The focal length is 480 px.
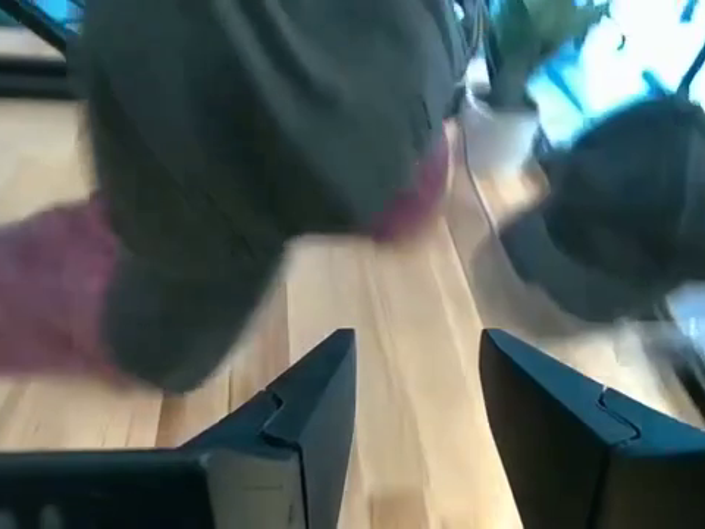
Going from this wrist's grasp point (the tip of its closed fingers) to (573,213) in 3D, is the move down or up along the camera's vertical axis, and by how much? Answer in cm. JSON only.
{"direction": "up", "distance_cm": 5.8}

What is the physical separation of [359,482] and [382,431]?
0.130 feet

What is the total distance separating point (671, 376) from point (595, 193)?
18.0cm

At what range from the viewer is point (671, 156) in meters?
0.312

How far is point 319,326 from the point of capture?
394 millimetres

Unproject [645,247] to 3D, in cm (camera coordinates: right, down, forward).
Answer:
(21.8, -1.3, 33.9)

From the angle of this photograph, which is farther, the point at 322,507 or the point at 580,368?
the point at 580,368

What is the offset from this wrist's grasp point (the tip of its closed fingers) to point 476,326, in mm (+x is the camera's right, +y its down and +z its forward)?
(91, 35, 300)

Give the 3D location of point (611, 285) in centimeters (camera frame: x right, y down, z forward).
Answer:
(20.5, 1.7, 36.2)

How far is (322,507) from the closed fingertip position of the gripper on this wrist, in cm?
4.6

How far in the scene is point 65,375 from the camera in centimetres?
34.7

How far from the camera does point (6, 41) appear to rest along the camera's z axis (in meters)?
0.660

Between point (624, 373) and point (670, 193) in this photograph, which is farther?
point (624, 373)

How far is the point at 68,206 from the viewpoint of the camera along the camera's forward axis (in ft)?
1.272

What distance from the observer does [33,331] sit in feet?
1.103

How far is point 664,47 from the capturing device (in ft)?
11.095

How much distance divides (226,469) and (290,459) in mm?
19

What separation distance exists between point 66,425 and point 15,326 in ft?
0.255

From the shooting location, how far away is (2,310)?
0.336 meters

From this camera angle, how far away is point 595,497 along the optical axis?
5.9cm

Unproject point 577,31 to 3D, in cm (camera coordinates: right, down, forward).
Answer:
(23.1, -23.8, 47.0)

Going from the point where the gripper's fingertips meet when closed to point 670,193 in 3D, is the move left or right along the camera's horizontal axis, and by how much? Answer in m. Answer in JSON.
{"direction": "right", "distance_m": 0.203}

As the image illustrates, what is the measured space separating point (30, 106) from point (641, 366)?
706 mm

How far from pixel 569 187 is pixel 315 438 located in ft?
1.158

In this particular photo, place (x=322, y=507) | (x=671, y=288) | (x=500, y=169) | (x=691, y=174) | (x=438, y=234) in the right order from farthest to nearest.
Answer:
(x=500, y=169)
(x=438, y=234)
(x=671, y=288)
(x=691, y=174)
(x=322, y=507)

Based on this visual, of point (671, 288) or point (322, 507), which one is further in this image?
point (671, 288)

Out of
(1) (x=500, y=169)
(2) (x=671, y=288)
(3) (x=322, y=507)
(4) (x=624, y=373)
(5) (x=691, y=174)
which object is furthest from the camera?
(1) (x=500, y=169)
